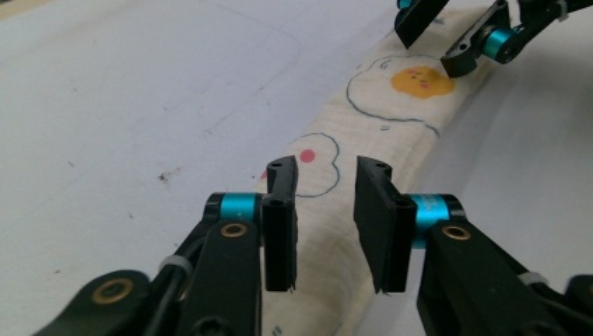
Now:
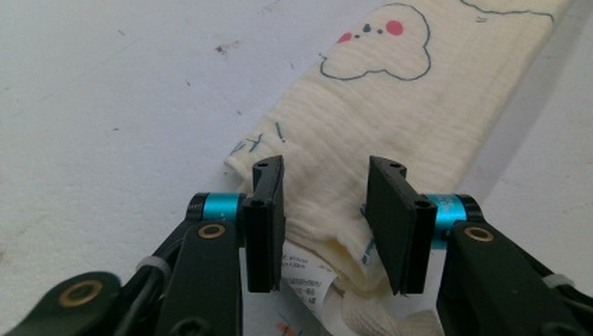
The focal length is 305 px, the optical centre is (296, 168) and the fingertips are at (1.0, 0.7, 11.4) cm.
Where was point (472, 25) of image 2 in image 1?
[376, 134]
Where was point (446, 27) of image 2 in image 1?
[353, 141]
